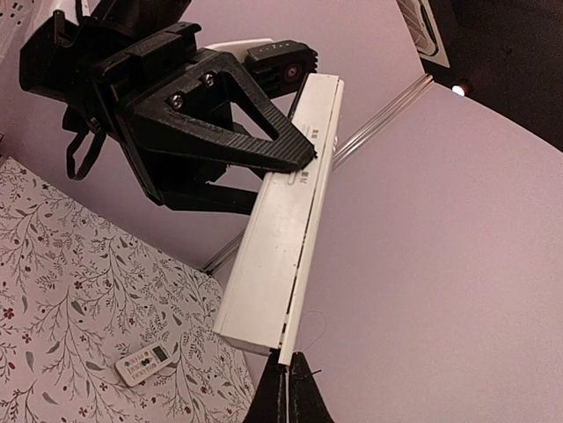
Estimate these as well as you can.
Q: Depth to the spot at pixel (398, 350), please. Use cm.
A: around 53.4cm
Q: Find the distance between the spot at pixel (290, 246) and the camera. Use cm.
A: around 9.9cm
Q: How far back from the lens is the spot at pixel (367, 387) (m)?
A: around 0.527m
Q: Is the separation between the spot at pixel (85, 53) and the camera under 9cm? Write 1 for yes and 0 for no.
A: 0
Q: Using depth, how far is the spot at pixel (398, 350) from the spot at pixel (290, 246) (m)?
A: around 0.565m
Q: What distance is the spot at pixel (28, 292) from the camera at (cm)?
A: around 34.5cm
